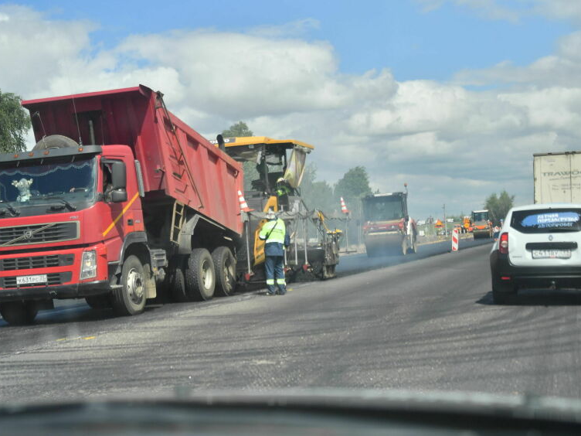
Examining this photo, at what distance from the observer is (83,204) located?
1142cm

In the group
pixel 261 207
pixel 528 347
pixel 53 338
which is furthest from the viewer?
pixel 261 207

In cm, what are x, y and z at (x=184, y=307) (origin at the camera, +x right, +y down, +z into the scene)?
(-181, 152, 1367)

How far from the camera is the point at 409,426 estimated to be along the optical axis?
1.78 metres

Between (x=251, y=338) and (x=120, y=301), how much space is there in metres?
3.75

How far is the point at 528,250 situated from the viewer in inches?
456

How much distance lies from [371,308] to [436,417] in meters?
10.1

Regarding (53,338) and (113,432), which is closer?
(113,432)

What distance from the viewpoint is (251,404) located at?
205 cm

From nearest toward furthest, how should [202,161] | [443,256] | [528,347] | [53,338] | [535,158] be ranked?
[528,347]
[53,338]
[202,161]
[535,158]
[443,256]

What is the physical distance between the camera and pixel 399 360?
23.6ft

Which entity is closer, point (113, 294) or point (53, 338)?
point (53, 338)

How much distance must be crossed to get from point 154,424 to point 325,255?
17061 millimetres

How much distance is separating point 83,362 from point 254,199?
34.5 ft

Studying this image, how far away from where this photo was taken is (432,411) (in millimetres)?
1835

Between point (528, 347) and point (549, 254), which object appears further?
point (549, 254)

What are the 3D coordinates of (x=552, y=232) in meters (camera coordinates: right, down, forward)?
(3.76, 0.21, 11.53)

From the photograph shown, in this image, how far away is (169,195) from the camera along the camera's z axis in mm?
13025

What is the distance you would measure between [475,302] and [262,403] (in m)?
10.8

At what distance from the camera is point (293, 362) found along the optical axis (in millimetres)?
7297

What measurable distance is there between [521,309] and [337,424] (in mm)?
9968

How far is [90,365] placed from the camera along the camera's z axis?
25.1ft

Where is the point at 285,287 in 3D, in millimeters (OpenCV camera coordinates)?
(-97, 1348, 15469)
